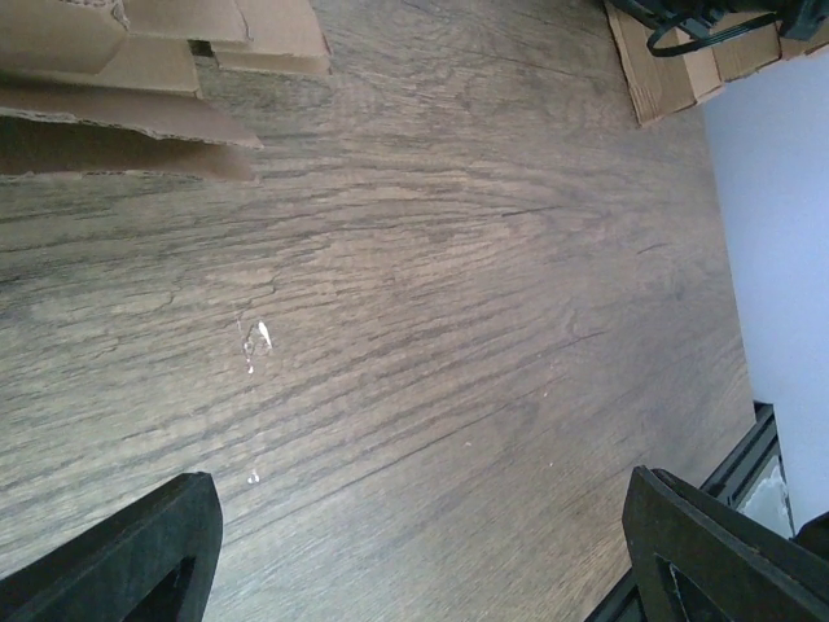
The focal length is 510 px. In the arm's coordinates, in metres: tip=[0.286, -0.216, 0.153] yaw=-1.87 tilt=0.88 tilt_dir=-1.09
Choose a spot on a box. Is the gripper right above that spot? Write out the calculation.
Box: pixel (117, 104)
Going straight down, the gripper lands at: (189, 441)
Offset right in the image ≈ -0.040 m
Offset up in the image ≈ 0.115 m
Image right, in the arm's axes = (cos(yaw), sin(yaw)) = (cos(-1.87), sin(-1.87)) = (-0.295, -0.956)
Image up, in the arm's axes = (-sin(yaw), cos(yaw)) = (0.956, -0.295)
Move = offset right × image right + offset up × image up = -0.040 × (-0.295, -0.956) + 0.115 × (0.956, -0.295) = (0.122, 0.004) m
Target = tip + move = (0.286, -0.216) + (0.122, 0.004) = (0.408, -0.212) m
Length of the move = √(0.122² + 0.004²) = 0.122 m
Lined up (within 0.02 m)? 0.122 ≥ 0.02, so no
